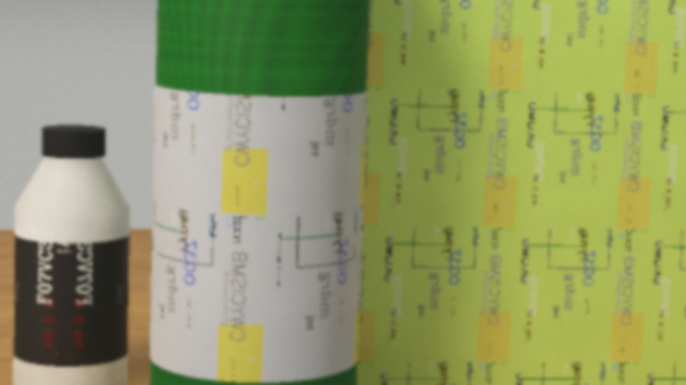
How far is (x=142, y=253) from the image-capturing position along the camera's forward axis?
113.6 cm

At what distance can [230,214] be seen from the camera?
0.648m

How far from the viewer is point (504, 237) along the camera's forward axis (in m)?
0.750

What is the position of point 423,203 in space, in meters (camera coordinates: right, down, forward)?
(0.037, 0.005, 0.744)

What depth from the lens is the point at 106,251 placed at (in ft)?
2.534

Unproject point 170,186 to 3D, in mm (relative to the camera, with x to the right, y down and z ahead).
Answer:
(-69, -3, 663)

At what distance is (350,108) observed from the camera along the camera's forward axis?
26.06 inches

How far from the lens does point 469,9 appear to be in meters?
0.732

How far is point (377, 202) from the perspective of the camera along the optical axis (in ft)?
2.433

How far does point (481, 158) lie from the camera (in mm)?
743

